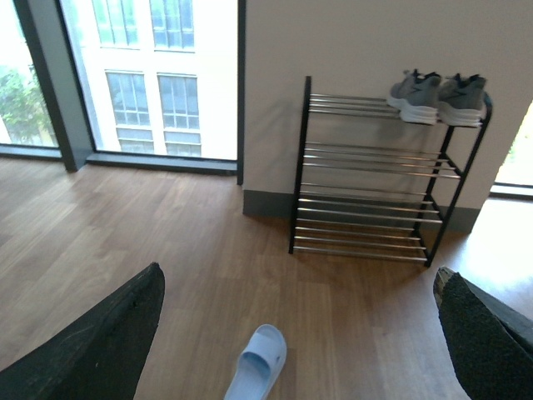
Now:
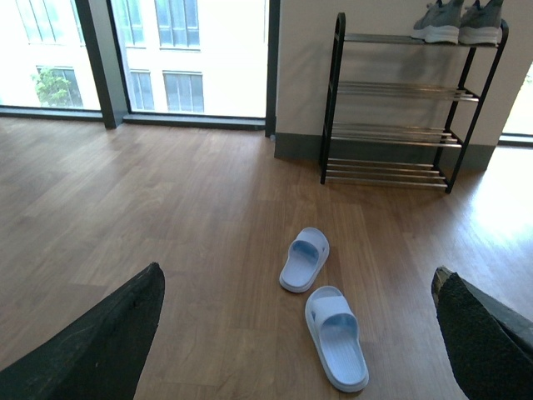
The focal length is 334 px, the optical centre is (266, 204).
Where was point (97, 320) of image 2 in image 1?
on the gripper
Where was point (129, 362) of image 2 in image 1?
on the gripper
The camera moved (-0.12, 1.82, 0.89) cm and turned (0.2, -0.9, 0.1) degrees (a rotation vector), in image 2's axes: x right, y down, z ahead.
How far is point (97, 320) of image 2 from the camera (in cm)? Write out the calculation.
In image 1: it moves with the camera, so can't triangulate
Depth by eye ≈ 7.3 cm
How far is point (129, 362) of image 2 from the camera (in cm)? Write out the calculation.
In image 1: it moves with the camera, so can't triangulate
Depth by eye ≈ 8.1 cm
